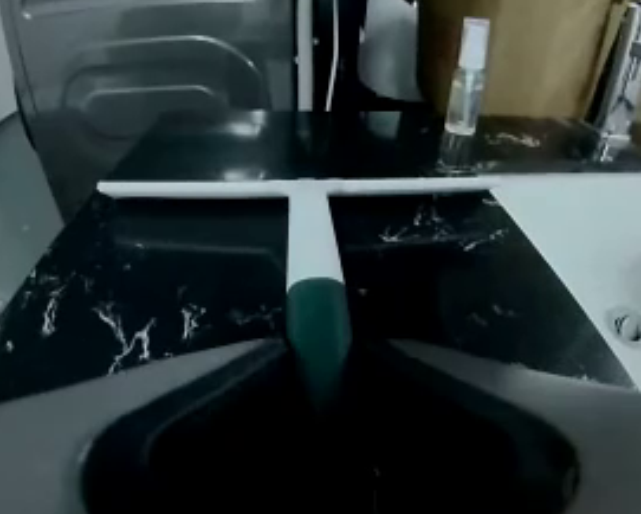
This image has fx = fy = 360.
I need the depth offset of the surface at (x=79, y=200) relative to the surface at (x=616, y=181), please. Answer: 36.7 centimeters.
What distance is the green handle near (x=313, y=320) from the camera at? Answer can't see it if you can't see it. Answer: 11.4 centimeters.
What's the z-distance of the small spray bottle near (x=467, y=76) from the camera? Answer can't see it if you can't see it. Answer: 27.7 centimeters.
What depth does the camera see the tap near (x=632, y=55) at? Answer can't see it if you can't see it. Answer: 25.4 centimeters.
